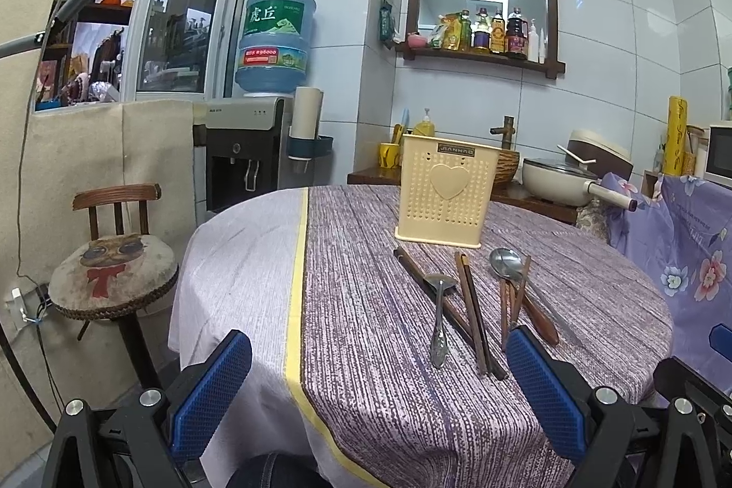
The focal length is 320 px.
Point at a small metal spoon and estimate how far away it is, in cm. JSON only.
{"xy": [439, 281], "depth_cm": 32.7}
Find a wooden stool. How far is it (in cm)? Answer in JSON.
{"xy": [117, 274], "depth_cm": 45.0}
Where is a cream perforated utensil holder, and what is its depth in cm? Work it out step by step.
Position in the image: (445, 176)
Edge pixels: (400, 186), (489, 197)
Span in the image = √((489 - 400)² + (197 - 186)²) = 90 px
Real span ≈ 13.1 cm
Depth = focal length · real span / span in the image = 320 · 13.1 / 90 = 46.6 cm
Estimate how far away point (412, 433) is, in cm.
16.7
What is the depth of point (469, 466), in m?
0.162
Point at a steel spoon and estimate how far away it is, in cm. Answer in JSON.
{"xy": [506, 262], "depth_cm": 35.9}
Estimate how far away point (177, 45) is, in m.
0.813
